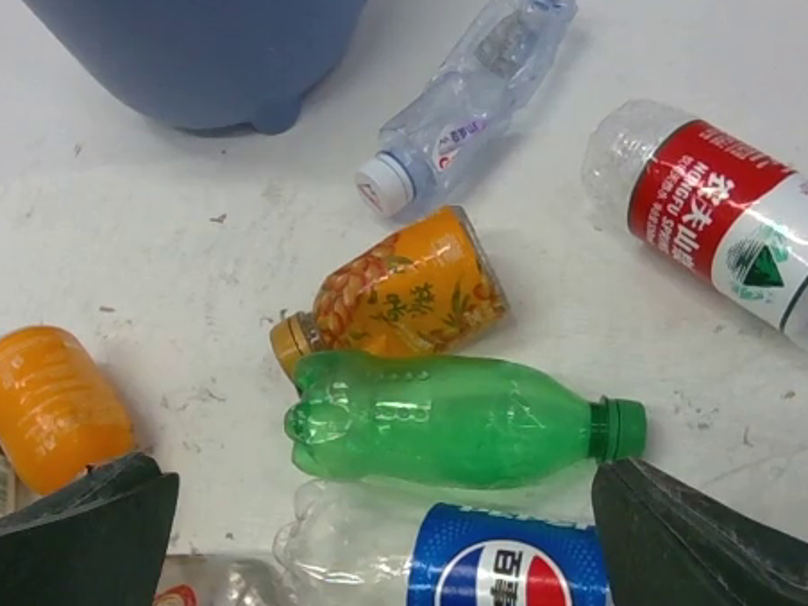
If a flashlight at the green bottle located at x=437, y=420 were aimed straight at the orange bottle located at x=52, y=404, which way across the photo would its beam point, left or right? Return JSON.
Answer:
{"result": "left"}
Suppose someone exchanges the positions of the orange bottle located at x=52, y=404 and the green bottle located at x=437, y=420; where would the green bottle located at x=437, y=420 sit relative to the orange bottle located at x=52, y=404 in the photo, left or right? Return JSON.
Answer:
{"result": "left"}
